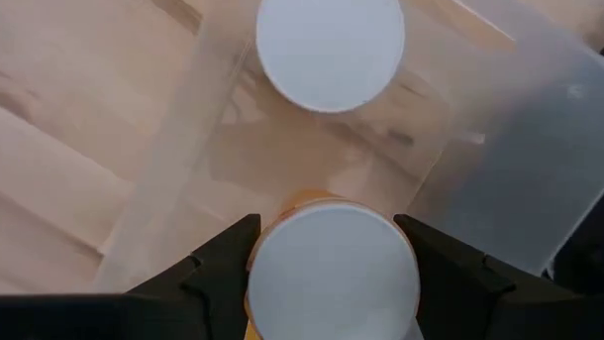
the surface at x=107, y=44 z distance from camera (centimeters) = 15.5
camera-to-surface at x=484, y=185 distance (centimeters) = 18.2
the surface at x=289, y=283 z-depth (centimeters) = 8.0
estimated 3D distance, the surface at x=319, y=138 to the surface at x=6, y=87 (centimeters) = 15.7
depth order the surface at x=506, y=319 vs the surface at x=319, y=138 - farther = surface at x=319, y=138
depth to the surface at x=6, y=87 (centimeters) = 15.7
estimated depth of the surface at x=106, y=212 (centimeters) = 17.5
